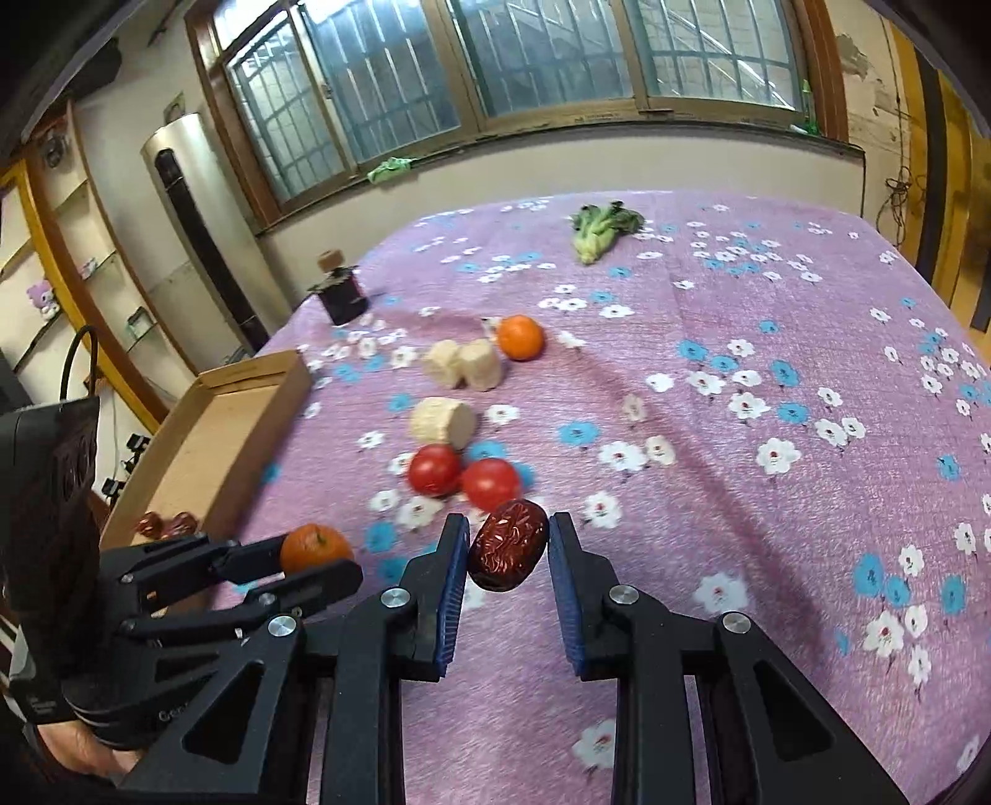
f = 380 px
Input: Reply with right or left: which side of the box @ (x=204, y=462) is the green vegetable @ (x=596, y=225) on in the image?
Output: right
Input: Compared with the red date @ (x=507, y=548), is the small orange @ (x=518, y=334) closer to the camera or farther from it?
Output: farther
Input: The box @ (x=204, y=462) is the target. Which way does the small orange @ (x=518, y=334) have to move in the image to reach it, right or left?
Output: left
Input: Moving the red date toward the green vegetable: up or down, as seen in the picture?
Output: up
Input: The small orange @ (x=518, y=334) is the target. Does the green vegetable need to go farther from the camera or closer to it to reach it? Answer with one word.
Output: closer
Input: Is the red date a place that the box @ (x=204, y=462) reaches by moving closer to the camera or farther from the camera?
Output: closer
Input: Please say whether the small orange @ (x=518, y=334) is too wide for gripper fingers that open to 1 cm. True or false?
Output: true
